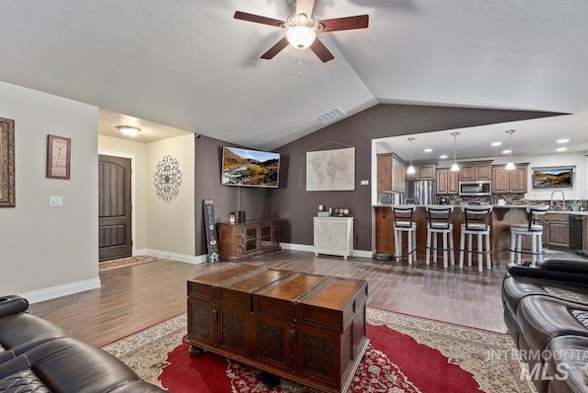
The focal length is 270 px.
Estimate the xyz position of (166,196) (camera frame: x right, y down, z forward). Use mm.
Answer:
(-2699, 13, 5678)

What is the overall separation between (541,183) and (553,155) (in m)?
0.79

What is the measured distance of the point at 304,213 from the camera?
659 cm

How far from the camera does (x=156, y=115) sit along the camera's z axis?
169 inches

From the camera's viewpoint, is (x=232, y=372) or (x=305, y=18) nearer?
(x=232, y=372)

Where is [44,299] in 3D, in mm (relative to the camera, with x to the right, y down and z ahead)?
(-3033, 1257, 3255)

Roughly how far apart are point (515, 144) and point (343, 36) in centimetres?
555

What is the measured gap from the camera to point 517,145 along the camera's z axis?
21.0 ft

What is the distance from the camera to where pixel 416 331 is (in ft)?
8.02

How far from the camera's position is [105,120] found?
4380 mm

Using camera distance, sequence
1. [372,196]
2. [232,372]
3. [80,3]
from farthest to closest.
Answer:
[372,196]
[80,3]
[232,372]

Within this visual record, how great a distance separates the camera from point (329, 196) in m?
6.30

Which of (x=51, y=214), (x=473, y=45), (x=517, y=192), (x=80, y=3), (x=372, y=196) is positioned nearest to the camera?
(x=80, y=3)

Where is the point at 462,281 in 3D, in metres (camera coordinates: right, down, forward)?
(2.47, 1.25, 3.95)

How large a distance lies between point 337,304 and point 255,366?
72 centimetres

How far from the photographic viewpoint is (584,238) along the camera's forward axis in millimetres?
5639

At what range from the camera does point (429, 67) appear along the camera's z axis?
11.7ft

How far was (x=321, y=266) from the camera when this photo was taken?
16.2 feet

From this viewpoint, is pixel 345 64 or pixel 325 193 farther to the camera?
pixel 325 193

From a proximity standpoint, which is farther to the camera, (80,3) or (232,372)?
(80,3)

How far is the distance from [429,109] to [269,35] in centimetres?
352

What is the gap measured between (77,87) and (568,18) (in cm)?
501

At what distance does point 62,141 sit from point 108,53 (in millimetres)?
1429
